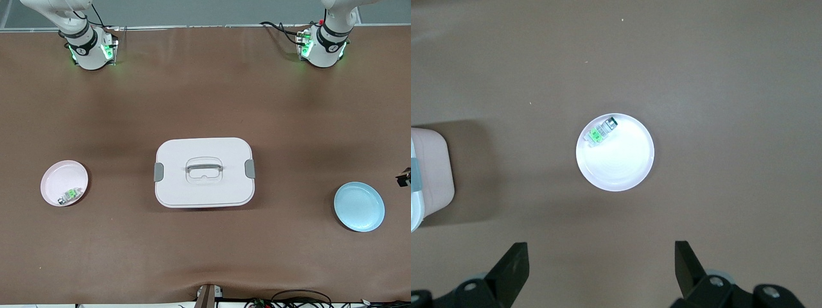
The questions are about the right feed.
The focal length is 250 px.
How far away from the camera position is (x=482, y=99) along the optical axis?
23.84 inches

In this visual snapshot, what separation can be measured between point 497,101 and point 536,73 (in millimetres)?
119

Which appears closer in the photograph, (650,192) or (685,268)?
(685,268)

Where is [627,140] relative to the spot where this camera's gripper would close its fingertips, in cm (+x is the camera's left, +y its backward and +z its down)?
(-3.4, -43.3, -9.4)

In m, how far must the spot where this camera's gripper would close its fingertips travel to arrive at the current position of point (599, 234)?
0.480

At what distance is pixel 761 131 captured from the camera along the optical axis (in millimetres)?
587

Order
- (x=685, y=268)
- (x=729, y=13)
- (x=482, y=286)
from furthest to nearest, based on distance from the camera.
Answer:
(x=729, y=13), (x=685, y=268), (x=482, y=286)

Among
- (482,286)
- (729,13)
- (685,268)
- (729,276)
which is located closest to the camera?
(482,286)

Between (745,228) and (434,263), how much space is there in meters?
0.800

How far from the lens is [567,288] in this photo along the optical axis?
0.638 meters

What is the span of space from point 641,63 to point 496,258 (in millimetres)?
614

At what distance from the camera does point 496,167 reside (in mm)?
619

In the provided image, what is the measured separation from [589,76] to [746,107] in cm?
37.8

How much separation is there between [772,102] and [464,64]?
2.441 feet

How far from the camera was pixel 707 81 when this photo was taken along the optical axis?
58.2 centimetres

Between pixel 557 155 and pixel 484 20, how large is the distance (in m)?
0.367

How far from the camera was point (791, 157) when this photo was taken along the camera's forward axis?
1.934 ft

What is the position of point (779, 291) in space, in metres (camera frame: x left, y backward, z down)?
(-0.061, -0.093, 0.052)

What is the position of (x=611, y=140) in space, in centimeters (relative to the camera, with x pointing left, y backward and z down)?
(1.5, -59.9, -3.4)

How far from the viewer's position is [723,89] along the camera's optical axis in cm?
58.3

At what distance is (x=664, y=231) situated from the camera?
2.020 feet

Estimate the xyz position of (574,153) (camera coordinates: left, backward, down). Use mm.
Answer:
(107, -608, -5)

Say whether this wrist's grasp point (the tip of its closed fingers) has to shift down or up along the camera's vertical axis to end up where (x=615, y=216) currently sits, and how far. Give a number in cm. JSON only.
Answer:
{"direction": "down", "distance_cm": 9.3}

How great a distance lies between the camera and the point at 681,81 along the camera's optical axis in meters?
0.584

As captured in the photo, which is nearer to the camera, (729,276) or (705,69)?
(705,69)

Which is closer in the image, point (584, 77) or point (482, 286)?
point (482, 286)

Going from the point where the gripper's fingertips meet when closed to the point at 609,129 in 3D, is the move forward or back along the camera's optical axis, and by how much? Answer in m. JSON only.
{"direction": "forward", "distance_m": 0.408}
